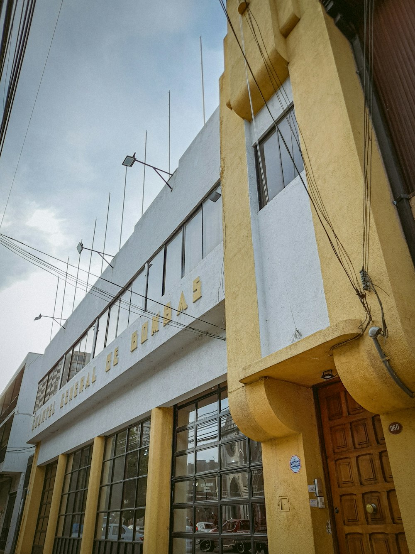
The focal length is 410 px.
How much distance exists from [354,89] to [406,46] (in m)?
0.96

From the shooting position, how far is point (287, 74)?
22.7ft

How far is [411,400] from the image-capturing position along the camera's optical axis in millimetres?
4043

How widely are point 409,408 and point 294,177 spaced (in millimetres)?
3675

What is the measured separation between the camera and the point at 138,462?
10172 millimetres

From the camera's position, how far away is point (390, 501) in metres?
4.68

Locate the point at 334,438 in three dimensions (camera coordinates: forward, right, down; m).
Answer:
(5.51, 1.68, 2.14)

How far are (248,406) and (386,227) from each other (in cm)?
279

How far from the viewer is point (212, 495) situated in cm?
755

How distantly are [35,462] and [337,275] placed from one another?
63.0 feet

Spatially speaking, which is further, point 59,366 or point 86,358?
point 59,366

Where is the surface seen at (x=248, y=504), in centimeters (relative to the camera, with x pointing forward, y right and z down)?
(668, 67, 367)

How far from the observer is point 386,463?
4879 millimetres

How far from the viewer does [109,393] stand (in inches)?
487

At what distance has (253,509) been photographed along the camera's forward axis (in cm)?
657

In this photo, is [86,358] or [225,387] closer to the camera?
[225,387]

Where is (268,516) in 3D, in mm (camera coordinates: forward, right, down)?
(5242, 774, 3029)

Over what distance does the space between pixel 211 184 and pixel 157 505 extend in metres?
6.73

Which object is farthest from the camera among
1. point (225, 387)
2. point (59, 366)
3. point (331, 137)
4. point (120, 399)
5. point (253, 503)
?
point (59, 366)

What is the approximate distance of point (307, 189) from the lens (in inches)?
225

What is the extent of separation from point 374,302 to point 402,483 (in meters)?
1.75

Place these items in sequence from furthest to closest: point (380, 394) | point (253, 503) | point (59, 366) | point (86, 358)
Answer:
point (59, 366) > point (86, 358) > point (253, 503) > point (380, 394)

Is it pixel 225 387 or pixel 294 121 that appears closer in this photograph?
pixel 294 121
